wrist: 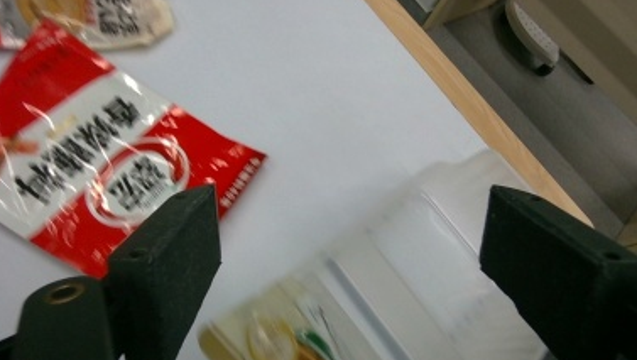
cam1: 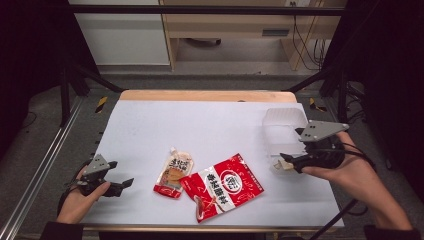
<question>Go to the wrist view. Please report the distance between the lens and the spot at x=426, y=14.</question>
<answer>60.7 inches from the camera.</answer>
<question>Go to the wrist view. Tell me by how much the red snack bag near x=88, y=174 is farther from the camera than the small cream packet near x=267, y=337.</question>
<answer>Roughly 4.8 inches farther from the camera.</answer>
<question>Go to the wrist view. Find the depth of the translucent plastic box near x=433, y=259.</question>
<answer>13.9 inches or so.</answer>
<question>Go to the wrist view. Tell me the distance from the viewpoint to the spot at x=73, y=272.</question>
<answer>It's about 9.8 inches away.</answer>
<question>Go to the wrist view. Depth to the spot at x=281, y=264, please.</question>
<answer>About 11.9 inches.</answer>
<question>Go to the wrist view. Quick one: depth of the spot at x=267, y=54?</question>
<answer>Around 15.9 inches.</answer>
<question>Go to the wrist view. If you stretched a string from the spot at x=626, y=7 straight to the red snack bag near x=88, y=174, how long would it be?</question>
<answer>Best guess: 57.0 inches.</answer>
